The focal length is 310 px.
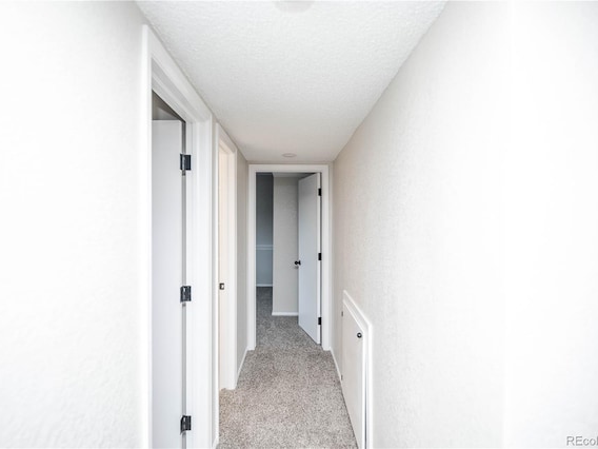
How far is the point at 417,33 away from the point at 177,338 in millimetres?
1928

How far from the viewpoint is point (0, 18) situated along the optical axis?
0.53 meters

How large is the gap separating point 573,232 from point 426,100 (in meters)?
0.65

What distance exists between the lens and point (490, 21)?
75cm

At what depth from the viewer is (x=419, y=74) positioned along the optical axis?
3.88ft

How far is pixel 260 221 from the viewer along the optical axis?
7182 mm

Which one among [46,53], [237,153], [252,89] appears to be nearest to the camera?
[46,53]

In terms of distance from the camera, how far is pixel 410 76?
1.28m

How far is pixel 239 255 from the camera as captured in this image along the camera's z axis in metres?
3.06

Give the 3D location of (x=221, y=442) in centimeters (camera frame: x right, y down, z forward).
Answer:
(-53, 150, 212)

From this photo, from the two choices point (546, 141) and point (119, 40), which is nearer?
point (546, 141)

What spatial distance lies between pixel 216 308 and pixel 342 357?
4.32 feet

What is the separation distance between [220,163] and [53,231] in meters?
2.23

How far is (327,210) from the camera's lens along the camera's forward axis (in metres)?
3.63

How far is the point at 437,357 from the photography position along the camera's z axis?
1029 mm

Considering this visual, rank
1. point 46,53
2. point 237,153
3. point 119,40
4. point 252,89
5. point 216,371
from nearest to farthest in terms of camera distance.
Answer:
point 46,53 → point 119,40 → point 252,89 → point 216,371 → point 237,153

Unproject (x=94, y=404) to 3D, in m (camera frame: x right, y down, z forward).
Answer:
(-0.52, 0.46, 0.79)

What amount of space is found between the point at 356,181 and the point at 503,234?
5.50 ft

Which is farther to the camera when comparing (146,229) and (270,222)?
(270,222)

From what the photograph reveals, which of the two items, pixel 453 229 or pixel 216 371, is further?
pixel 216 371

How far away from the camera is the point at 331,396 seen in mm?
2688

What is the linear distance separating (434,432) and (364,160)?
1535 millimetres

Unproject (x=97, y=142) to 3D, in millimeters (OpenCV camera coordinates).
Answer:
(-516, -209, 786)
